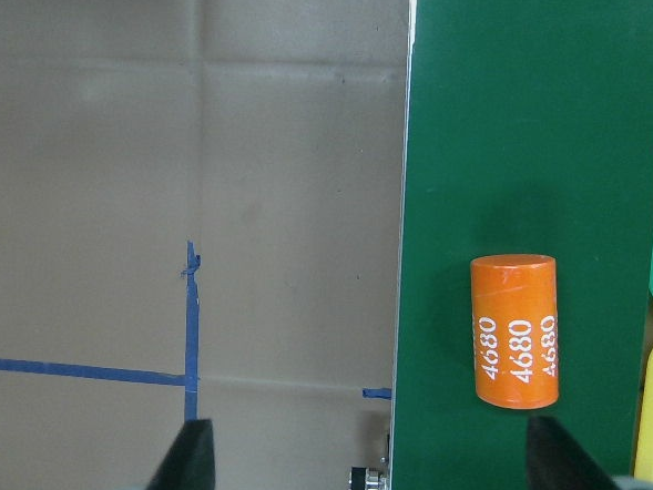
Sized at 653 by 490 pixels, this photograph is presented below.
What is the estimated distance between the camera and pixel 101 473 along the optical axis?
43.2 cm

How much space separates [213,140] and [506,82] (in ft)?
0.701

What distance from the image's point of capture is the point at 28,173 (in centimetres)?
40.9

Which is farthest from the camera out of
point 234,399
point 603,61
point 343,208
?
point 234,399

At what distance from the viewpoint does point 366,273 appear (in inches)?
15.39

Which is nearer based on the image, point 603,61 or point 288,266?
point 603,61

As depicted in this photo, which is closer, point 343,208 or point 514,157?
point 514,157

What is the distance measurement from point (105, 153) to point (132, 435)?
0.753 feet

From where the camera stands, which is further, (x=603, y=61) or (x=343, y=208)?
(x=343, y=208)

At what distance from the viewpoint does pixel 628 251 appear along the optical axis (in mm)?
303

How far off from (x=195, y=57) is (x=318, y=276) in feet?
0.624

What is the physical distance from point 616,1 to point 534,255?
0.152 m

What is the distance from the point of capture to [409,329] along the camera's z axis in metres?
0.320

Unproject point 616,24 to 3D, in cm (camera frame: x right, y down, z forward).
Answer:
(16.6, -12.6, 28.8)

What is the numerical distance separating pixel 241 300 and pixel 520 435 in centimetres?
22.0

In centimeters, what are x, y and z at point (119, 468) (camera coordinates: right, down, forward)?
(-17.2, 18.6, 42.9)

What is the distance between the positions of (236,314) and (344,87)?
7.59 inches

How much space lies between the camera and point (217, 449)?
16.51 inches

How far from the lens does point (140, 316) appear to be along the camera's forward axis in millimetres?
413

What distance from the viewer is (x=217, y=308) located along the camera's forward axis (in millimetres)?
406

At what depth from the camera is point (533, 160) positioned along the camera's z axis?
30.2 cm

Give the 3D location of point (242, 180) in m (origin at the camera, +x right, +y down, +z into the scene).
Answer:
(-0.064, -0.050, 0.393)

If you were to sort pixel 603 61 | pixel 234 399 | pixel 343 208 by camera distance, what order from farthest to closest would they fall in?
pixel 234 399
pixel 343 208
pixel 603 61
